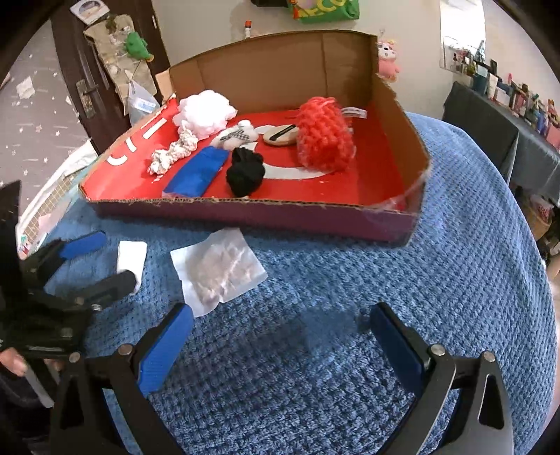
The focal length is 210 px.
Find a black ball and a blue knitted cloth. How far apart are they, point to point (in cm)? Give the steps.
Black ball: at (244, 171), depth ~ 16.6 cm
Blue knitted cloth: at (385, 280), depth ~ 12.3 cm
Gap across the image ~ 12.5 cm
Depth gap = 16.6 - 12.3 = 4.3 cm
Straight-line distance = sqrt(gap across the image**2 + depth gap**2) = sqrt(12.5**2 + 4.3**2) = 13.2 cm
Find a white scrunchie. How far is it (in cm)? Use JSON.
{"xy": [169, 153], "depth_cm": 24.3}
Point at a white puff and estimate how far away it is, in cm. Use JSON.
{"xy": [206, 112], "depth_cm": 24.7}
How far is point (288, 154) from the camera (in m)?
0.22
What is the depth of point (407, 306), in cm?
11.0
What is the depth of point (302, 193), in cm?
17.6
